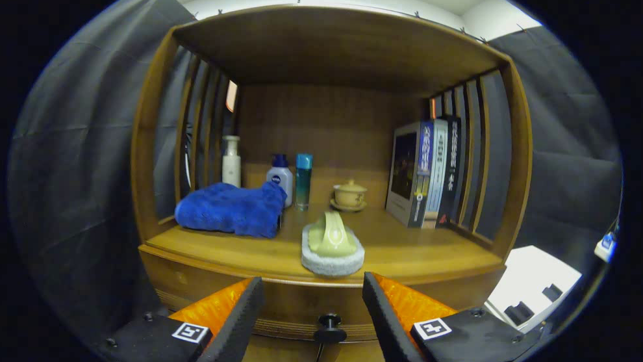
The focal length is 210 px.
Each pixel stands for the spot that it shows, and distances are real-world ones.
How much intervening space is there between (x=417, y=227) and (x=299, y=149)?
1.211 feet

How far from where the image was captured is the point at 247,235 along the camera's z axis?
28.8cm

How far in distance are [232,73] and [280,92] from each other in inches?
6.11

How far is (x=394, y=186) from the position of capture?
49.4cm

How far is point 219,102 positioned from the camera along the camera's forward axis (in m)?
0.436

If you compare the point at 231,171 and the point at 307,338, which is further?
the point at 231,171

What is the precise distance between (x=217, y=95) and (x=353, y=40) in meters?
0.337

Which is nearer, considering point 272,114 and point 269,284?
point 269,284

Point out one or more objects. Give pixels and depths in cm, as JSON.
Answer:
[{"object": "saucer", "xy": [349, 208], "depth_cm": 48.1}, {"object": "white bottle", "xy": [230, 160], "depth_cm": 47.4}, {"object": "folded blue towel", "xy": [232, 210], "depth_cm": 28.1}, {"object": "teal bottle", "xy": [303, 181], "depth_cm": 49.6}]

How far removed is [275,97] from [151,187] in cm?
44.1

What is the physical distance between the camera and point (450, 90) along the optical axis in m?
0.413

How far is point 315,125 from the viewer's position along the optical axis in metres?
0.551

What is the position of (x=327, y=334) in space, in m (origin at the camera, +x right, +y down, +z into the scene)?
(0.008, 0.197, 0.172)

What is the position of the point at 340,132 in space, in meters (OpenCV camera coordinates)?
(0.050, -0.151, 0.550)

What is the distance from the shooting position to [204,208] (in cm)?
27.1

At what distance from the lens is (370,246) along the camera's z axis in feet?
0.937

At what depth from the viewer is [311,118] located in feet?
1.801

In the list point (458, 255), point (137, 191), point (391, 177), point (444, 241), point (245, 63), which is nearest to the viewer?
point (137, 191)
